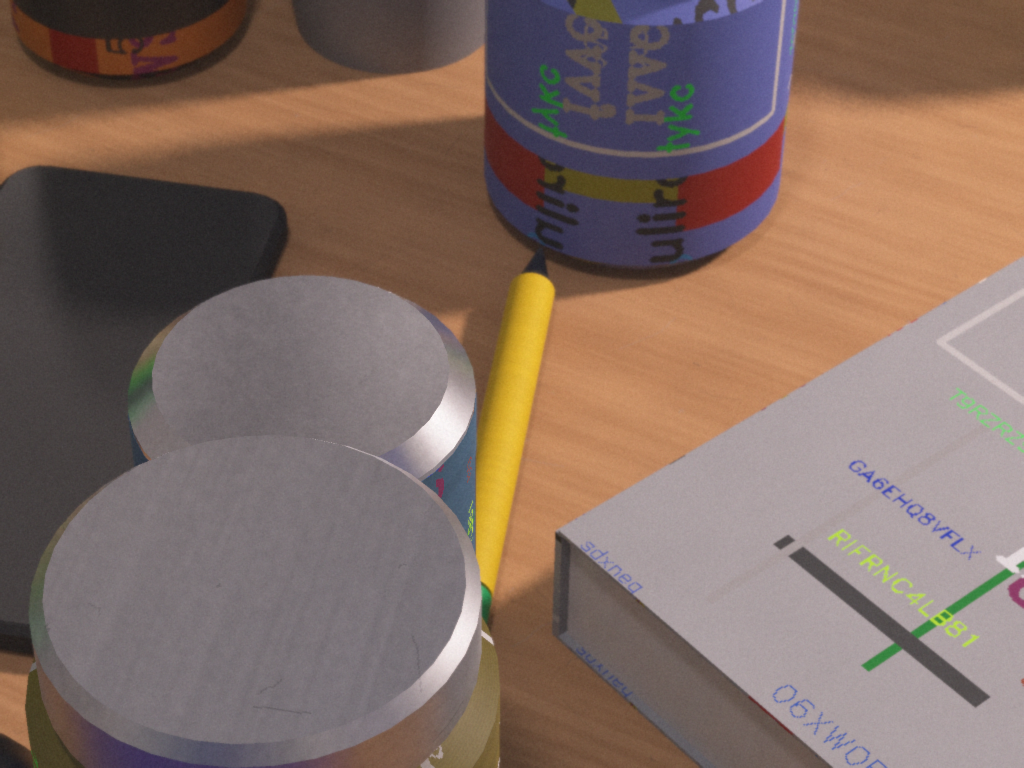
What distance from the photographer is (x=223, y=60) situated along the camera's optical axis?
2.213 feet

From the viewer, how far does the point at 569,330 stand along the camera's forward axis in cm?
59.5

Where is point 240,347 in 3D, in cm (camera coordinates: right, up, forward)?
(-4.2, 0.6, 38.7)

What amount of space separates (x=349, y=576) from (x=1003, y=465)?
0.226 meters

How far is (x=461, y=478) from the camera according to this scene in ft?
1.262

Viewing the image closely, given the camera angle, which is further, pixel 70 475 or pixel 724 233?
pixel 724 233

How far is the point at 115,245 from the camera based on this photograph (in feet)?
1.980

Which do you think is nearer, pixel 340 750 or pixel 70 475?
pixel 340 750

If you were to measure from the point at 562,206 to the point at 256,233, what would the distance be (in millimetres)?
74

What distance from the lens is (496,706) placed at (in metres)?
0.338

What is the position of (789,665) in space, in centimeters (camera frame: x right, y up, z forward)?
(5.2, -5.3, 47.7)

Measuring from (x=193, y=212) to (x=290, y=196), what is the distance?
0.029 m

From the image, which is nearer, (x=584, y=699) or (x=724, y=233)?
(x=584, y=699)

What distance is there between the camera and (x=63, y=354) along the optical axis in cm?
57.4

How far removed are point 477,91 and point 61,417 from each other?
0.163 metres

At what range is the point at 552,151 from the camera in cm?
58.9

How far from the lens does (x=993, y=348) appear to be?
0.544 meters
